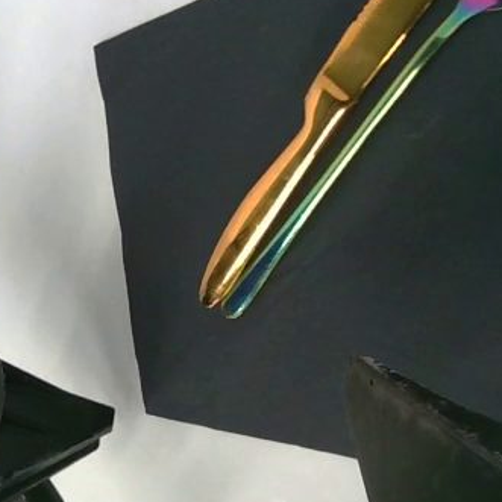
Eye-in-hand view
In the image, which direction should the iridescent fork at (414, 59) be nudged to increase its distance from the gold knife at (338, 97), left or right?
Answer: right
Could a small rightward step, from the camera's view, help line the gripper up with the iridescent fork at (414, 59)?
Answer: yes
